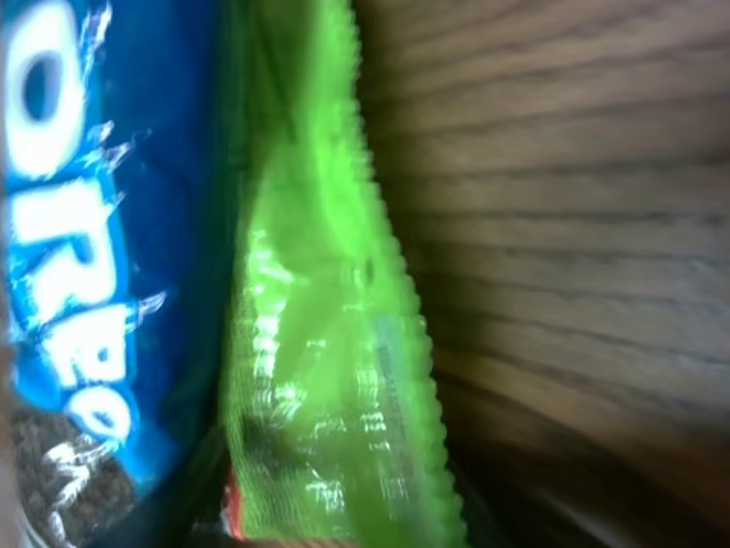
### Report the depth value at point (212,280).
The depth is 9.0 cm.

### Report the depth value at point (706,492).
The depth is 7.4 cm.

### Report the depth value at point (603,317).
The depth is 8.1 cm.

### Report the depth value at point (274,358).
The depth is 9.6 cm.

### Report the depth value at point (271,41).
The depth is 9.0 cm.

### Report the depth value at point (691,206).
The depth is 7.3 cm.

